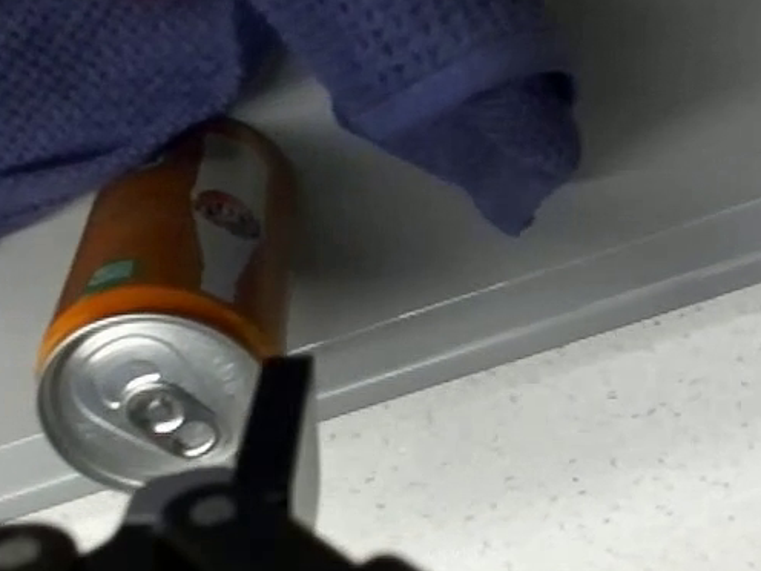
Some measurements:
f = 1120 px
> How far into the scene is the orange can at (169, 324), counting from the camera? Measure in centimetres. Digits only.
24.6
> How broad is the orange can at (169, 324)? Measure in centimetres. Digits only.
5.4
